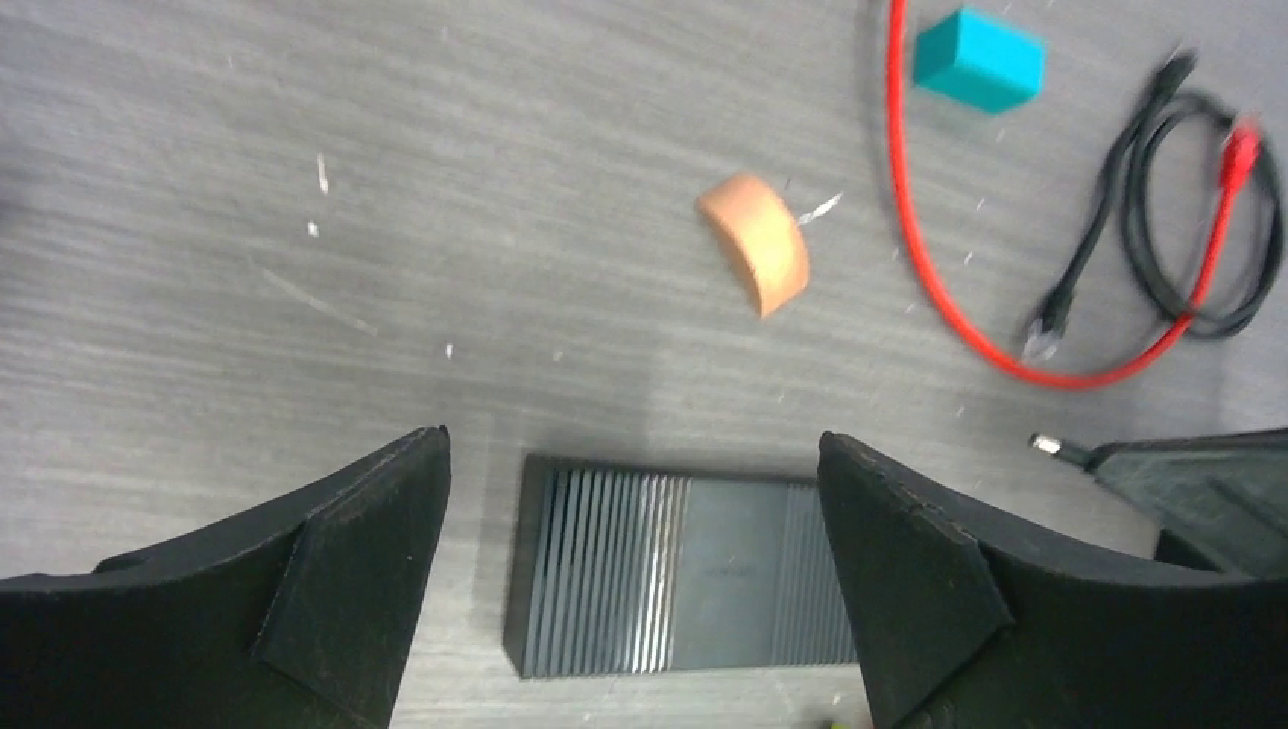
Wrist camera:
How wide must the gripper open to fit around the orange wooden block @ (745, 208), in inches? No need to be exact. Format: JSON
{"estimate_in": 1}

How much distance separates the camera from the orange wooden block @ (745, 208), in inches? No need to be exact. Format: JSON
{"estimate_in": 10}

Need the orange wooden block @ (745, 208)'s length. [inches] No need to be exact. Format: JSON
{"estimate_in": 2}

